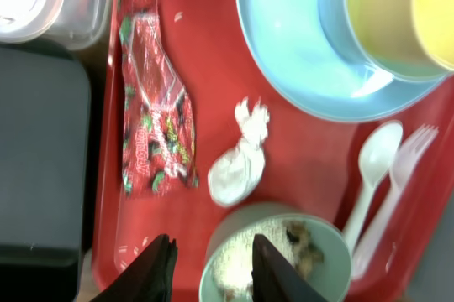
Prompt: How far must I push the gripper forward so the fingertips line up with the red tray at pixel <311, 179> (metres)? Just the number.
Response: 0.128

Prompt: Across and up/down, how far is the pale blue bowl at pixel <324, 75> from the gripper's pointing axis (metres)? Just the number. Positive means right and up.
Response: [0.083, 0.033]

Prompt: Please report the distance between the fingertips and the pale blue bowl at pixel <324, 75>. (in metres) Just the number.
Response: 0.164

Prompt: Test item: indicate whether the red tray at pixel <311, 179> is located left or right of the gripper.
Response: right

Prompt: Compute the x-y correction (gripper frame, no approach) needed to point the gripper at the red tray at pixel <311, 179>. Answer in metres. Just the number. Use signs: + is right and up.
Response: [0.084, -0.052]

